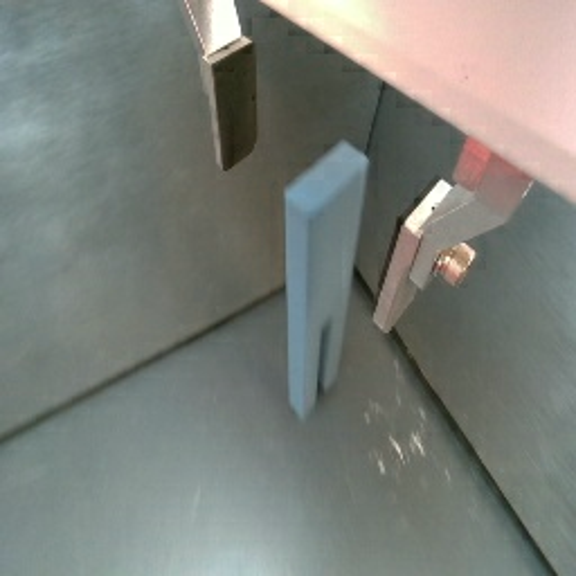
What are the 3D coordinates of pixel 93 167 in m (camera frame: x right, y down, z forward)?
(-0.136, -0.067, 0.253)

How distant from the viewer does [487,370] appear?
0.773 feet

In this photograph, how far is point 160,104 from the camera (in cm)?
26.3

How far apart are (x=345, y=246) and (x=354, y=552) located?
146 millimetres

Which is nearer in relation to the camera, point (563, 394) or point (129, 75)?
point (563, 394)

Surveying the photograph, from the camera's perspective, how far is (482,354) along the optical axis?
0.239 m

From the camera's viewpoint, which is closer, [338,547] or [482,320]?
[338,547]

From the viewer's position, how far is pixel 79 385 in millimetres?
266

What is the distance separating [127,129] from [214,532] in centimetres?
22.0

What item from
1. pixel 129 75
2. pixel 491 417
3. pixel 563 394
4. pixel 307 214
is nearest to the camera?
pixel 307 214

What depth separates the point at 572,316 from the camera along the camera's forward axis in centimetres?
21.1

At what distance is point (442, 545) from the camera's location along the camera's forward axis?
219 millimetres

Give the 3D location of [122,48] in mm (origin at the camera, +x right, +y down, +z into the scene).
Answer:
(-114, -131, 251)

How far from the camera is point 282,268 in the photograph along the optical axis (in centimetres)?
30.9

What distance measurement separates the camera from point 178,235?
0.277m

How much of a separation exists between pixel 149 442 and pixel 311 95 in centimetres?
24.4

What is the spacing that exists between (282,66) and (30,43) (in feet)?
0.584

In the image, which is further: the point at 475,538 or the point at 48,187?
the point at 48,187

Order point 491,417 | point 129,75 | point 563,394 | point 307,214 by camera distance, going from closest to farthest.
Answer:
point 307,214 → point 563,394 → point 491,417 → point 129,75

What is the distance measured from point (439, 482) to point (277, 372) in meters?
0.128

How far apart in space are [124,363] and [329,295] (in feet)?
0.572

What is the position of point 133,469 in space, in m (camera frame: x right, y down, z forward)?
(-0.103, 0.094, 0.246)

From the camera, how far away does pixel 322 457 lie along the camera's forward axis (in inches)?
9.71
